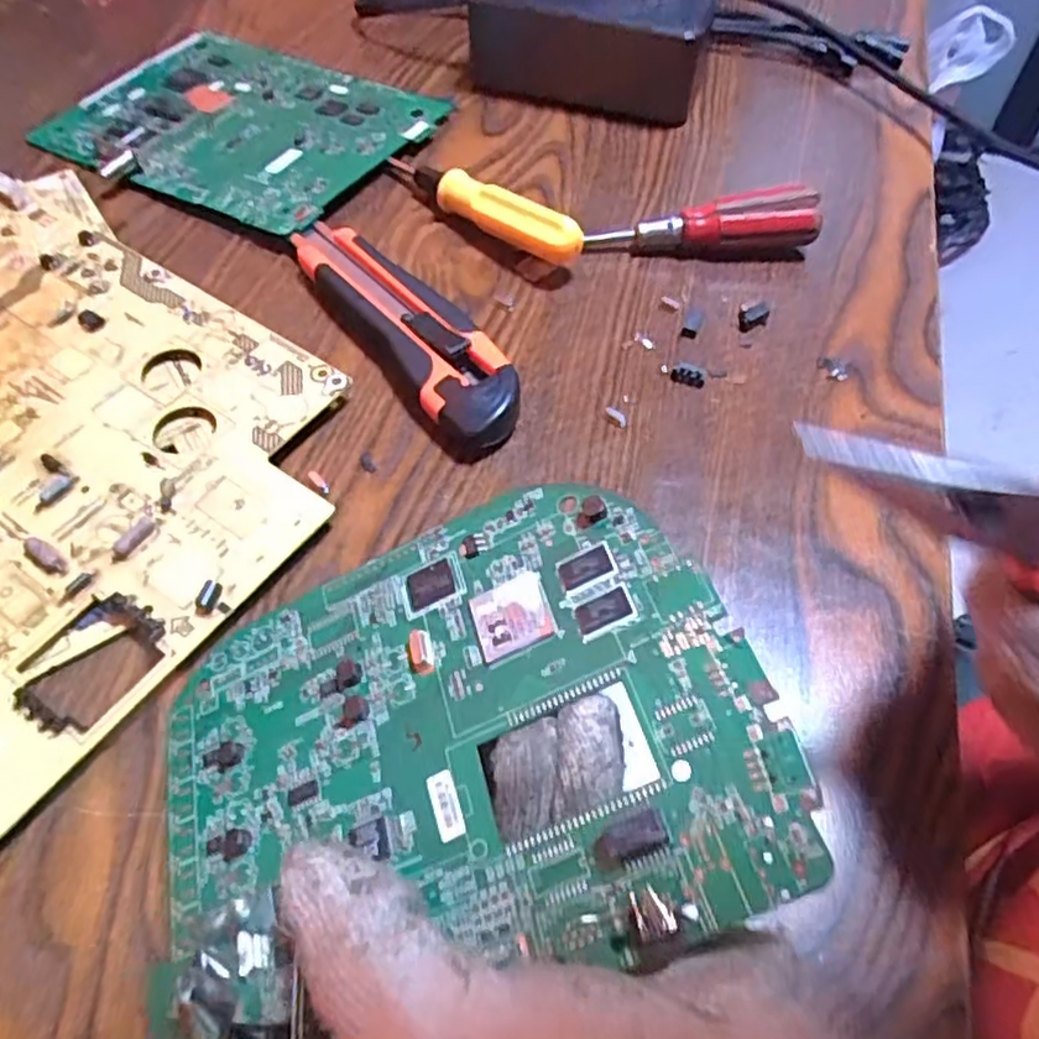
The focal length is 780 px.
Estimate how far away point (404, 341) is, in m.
0.33
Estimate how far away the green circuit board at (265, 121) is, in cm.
43.7
